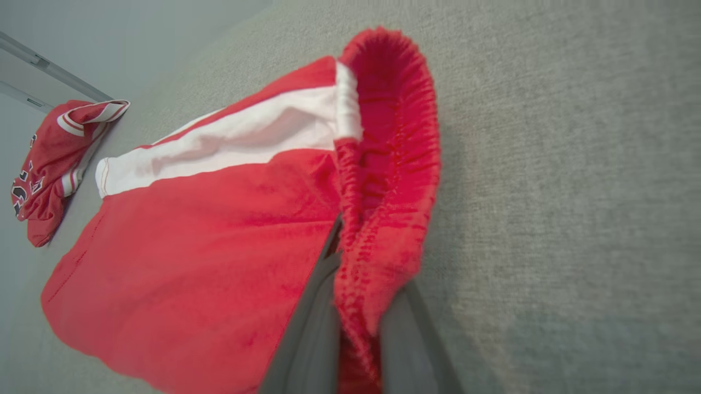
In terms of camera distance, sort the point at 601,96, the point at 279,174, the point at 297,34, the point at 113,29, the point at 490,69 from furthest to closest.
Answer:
the point at 113,29
the point at 297,34
the point at 279,174
the point at 490,69
the point at 601,96

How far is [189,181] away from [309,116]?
0.292 ft

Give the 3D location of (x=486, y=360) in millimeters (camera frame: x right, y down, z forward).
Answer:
(39, 47, 75)

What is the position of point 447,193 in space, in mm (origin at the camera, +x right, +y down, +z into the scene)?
(34, -1, 96)

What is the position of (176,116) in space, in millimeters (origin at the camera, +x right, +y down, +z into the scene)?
(-162, -74, 248)

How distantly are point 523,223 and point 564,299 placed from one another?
23 mm

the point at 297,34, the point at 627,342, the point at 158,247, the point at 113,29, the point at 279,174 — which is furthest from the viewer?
the point at 113,29

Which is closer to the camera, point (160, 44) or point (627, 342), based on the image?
point (627, 342)

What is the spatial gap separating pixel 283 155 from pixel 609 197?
120 millimetres

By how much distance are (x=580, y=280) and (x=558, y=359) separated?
2.1cm

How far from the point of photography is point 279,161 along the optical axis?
0.128 meters

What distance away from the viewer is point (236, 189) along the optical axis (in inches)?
5.48

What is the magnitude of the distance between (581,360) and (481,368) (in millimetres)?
25

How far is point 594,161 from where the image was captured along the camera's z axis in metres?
0.078

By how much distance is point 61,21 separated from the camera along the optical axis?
0.548 meters

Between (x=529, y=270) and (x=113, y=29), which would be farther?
(x=113, y=29)

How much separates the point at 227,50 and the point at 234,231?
0.698 ft

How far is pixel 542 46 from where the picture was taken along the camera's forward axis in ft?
0.321

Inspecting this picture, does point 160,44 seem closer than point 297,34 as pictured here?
No

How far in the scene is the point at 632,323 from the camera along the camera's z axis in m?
0.063

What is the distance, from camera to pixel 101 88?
737mm

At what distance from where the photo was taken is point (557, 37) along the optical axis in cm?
9.6

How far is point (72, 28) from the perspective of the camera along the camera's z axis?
0.564 m
